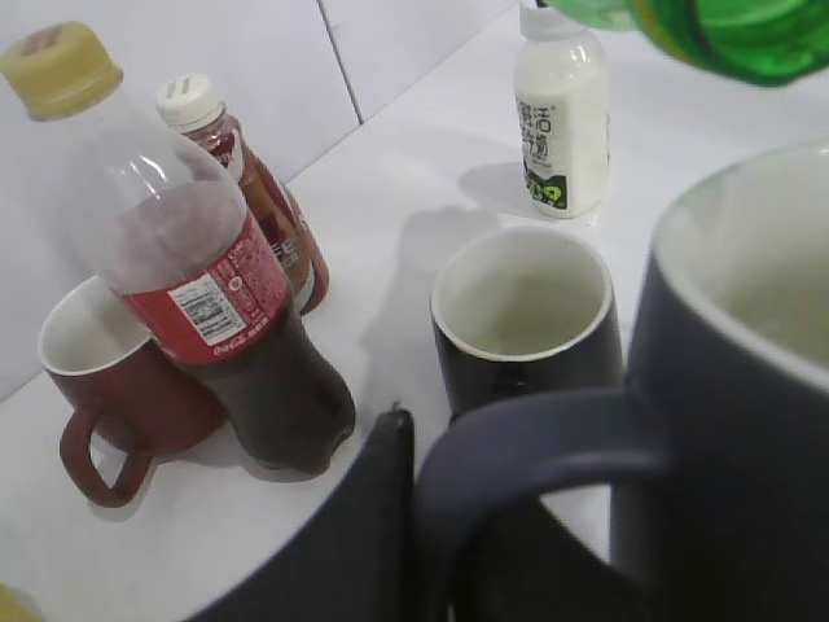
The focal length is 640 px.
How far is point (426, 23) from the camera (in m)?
0.598
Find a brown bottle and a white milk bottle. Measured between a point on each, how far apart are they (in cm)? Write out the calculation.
Brown bottle: at (259, 195), depth ~ 37.5 cm
White milk bottle: at (560, 123), depth ~ 39.4 cm
Difference across the image ~ 18.7 cm
Depth difference = 39.4 - 37.5 = 1.9 cm
Straight-line distance = sqrt(difference across the image**2 + depth difference**2) = sqrt(18.7**2 + 1.9**2) = 18.8 cm
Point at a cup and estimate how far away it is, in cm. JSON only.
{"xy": [738, 389], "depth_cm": 7.1}
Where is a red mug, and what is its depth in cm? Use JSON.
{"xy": [123, 389], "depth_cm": 32.2}
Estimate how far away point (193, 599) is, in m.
0.310
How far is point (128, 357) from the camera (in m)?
0.316
